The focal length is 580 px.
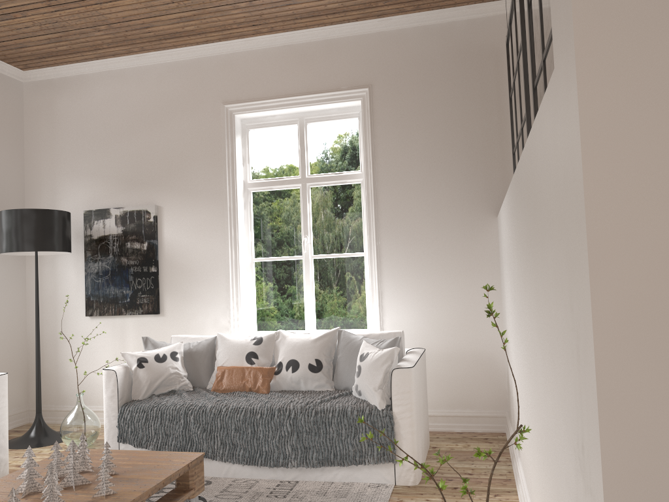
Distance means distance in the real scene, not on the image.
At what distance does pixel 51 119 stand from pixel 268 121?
77.9 inches

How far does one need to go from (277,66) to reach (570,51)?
3.93 metres

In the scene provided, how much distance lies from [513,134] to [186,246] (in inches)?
105

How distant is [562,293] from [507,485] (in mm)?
2217

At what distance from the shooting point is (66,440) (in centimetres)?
412

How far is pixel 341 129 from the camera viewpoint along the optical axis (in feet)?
15.5

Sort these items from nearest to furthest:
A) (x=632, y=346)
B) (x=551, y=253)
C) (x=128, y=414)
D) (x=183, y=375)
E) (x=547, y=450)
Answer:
(x=632, y=346), (x=551, y=253), (x=547, y=450), (x=128, y=414), (x=183, y=375)

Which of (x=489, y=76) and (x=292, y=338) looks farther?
(x=489, y=76)

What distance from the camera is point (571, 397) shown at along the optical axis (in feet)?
3.85

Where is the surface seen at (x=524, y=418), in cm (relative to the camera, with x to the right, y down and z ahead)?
(84, 74, 256)

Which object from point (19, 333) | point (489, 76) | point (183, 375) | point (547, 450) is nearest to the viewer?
point (547, 450)

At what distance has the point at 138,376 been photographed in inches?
145

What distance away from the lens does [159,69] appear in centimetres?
489

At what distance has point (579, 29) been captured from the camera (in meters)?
0.95

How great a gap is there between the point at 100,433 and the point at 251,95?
116 inches

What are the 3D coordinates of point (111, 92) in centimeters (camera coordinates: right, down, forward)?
(-192, -137, 499)

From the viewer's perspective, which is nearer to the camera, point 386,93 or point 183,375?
point 183,375

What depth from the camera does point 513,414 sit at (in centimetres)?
340

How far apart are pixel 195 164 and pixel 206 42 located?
982 mm

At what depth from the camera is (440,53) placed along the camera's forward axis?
434 cm

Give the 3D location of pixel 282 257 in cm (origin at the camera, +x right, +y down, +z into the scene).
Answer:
(-43, 5, 477)

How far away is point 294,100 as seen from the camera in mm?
4603

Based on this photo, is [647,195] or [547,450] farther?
[547,450]
